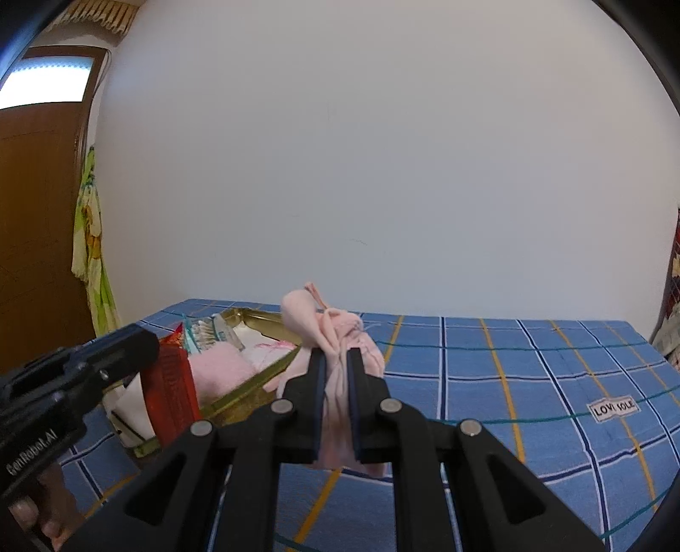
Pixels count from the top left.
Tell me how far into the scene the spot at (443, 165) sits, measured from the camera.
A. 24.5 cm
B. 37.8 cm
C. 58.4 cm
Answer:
B
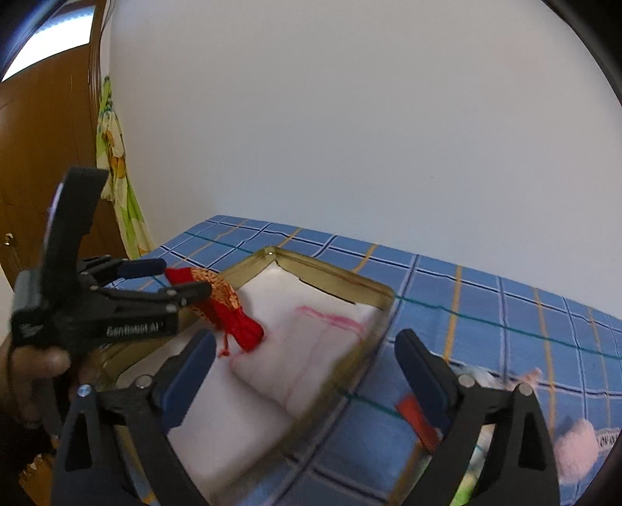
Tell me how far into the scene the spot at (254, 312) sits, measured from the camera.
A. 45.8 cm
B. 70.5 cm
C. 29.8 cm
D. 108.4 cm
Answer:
C
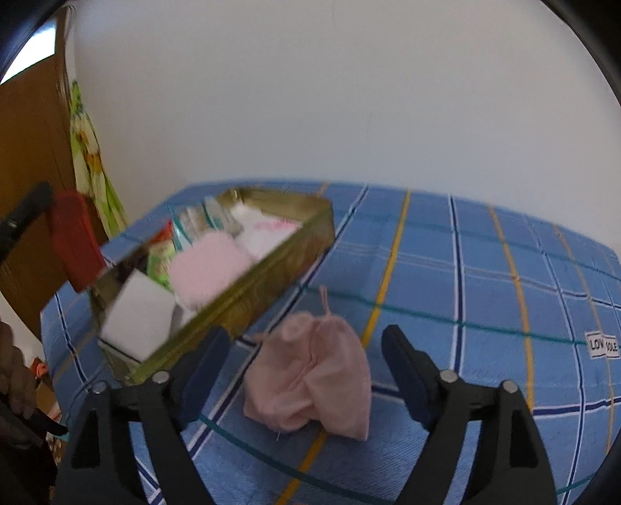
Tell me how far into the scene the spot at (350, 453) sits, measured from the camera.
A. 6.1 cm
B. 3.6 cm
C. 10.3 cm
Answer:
C
